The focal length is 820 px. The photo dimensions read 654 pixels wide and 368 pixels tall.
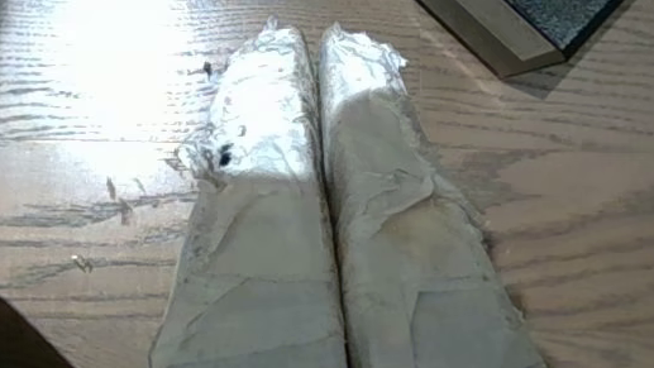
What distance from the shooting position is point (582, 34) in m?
0.473

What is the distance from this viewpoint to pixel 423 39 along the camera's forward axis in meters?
0.608

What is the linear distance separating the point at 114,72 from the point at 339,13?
0.172 m

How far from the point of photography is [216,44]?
59.4 cm

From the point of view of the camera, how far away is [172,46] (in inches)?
23.30

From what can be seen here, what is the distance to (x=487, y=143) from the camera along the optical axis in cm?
61.5

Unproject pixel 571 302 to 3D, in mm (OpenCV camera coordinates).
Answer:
(174, 84, 625)

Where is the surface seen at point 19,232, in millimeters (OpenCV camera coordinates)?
(-226, 35, 585)

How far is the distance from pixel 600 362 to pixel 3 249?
0.442m

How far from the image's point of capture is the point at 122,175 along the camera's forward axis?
1.938 feet

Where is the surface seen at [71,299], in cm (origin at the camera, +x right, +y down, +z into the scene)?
(-18.7, 8.3, 59.0)

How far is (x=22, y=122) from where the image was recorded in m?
0.583

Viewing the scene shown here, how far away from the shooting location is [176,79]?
0.593m

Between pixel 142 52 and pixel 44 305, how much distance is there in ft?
0.650

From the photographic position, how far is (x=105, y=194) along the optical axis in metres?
0.590

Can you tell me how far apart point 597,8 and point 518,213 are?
0.622 ft
